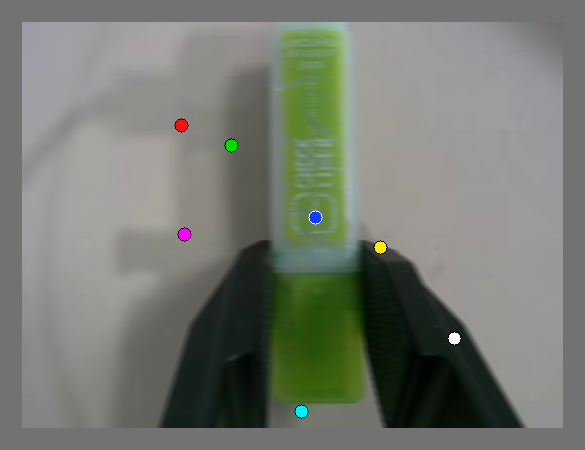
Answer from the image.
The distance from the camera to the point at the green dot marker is 11 cm.
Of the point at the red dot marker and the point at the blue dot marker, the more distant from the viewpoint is the point at the red dot marker.
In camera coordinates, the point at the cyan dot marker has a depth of 9 cm.
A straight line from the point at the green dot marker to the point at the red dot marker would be 2 cm long.
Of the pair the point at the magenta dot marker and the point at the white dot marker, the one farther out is the point at the magenta dot marker.
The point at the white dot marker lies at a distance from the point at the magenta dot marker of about 8 cm.
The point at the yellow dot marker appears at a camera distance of 9 cm.
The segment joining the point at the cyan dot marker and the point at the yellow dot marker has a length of 5 cm.
